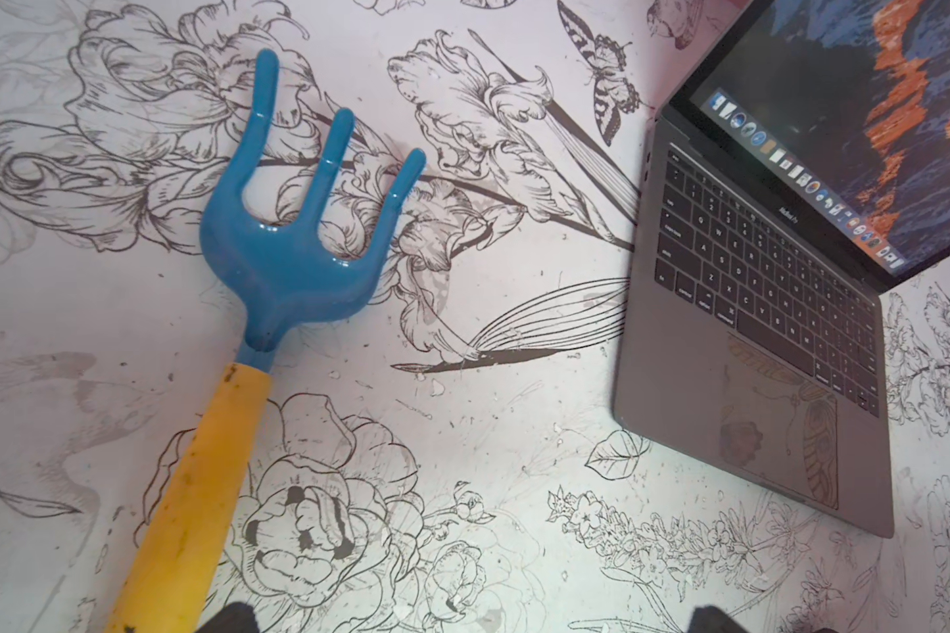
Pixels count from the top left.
To center the gripper on the yellow handle at (157, 610), go left or right?
=> left
How far ahead of the fingertips is the yellow handle at (157, 610), measured along the gripper's pointing direction?
=> 0.028 m
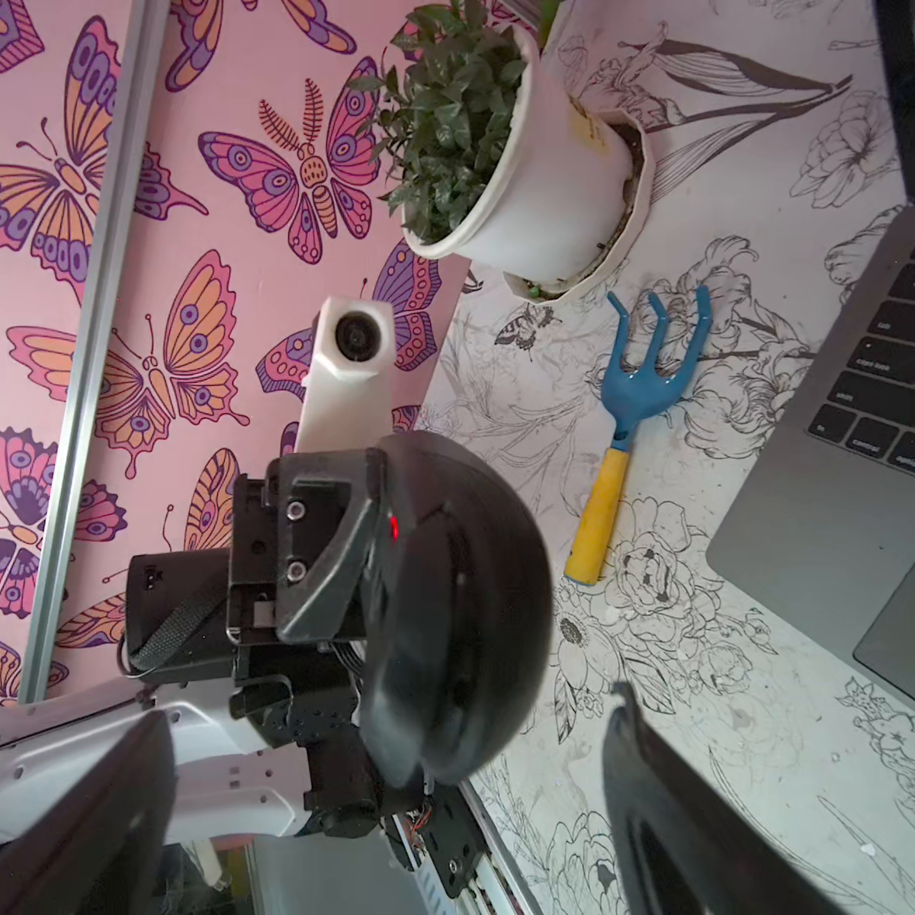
To center the gripper on the blue garden fork at (638, 395), go left or right?
=> right
How far ahead of the fingertips is the blue garden fork at (638, 395), measured along the gripper's pointing direction?
=> 0.308 m
